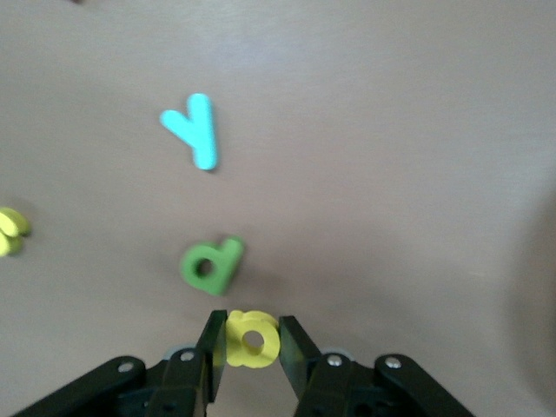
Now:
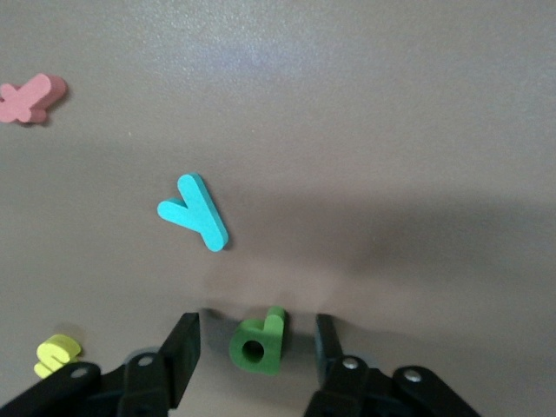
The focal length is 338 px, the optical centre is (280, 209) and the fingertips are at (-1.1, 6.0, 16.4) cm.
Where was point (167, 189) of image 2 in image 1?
[175, 101]
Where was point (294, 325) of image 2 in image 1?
[248, 256]
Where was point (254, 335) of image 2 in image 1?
[210, 255]
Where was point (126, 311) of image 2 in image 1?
[92, 203]
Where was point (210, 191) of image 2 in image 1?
[213, 117]
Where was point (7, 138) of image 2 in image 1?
out of view
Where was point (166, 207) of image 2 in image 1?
[170, 116]
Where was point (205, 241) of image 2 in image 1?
[195, 158]
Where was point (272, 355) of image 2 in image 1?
[222, 278]
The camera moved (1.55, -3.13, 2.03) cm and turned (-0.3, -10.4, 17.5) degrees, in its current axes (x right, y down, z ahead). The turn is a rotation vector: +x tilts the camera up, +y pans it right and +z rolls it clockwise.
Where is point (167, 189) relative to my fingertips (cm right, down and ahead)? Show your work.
Same point in image 1: (175, 101)
Lens distortion: small
Corrected for the turn = (175, 101) rotated by (0.3, 10.4, -17.5) degrees = (212, 130)
Parallax in y = 130 - 189 = -59 px
Pixels from centre = 130 - 209 = -79 px
Depth = (focal length × move down - pixels from centre × move ahead) / parallax = (338 × (-3.13) - (-79) × 2.03) / (-59) = (-1057.94 - (-160.37)) / (-59) = -897.57 / (-59) = 15.2 cm
Right of the camera = (x - centre x) × depth / focal length = (167 - 280) × 15.2 / 338 = -5.1 cm
Down from the camera = (y - centre y) × depth / focal length = (189 - 209) × 15.2 / 338 = -0.9 cm
Offset = (right, down, depth) - fingertips = (-5.1, -0.9, 15.2) - (-1.1, 6.0, 16.4) = (-4.0, -6.9, -1.2) cm
Is that point where the fingertips would close? no
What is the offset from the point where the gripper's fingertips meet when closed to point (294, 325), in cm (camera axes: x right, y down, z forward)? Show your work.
Same point in image 1: (248, 256)
Lens distortion: small
Corrected for the turn = (248, 256) rotated by (0.3, 10.4, -17.5) degrees = (324, 252)
Parallax in y = 252 - 325 = -73 px
Pixels from centre = 252 - 209 = 43 px
Depth = (focal length × move down - pixels from centre × move ahead) / parallax = (338 × (-3.13) - 43 × 2.03) / (-73) = (-1057.94 - 87.29) / (-73) = -1145.23 / (-73) = 15.7 cm
Right of the camera = (x - centre x) × depth / focal length = (294 - 280) × 15.7 / 338 = 0.7 cm
Down from the camera = (y - centre y) × depth / focal length = (325 - 209) × 15.7 / 338 = 5.4 cm
Offset = (right, down, depth) - fingertips = (0.7, 5.4, 15.7) - (-1.1, 6.0, 16.4) = (1.8, -0.6, -0.7) cm
Is that point where the fingertips would close? yes
